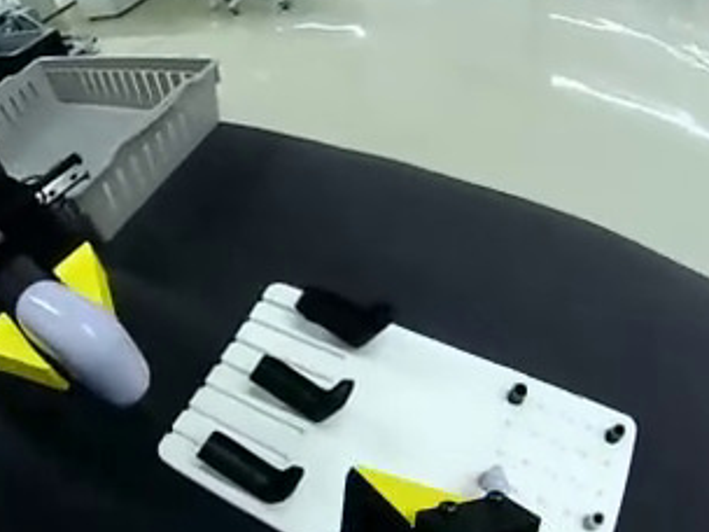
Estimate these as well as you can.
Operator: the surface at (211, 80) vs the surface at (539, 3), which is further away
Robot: surface at (539, 3)
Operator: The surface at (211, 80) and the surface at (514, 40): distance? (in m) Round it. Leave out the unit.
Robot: 2.5
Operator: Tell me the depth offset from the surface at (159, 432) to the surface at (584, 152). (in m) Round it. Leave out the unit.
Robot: 1.5
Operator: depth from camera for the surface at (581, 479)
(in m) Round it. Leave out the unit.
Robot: 0.3
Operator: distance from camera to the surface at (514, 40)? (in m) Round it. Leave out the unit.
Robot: 2.5
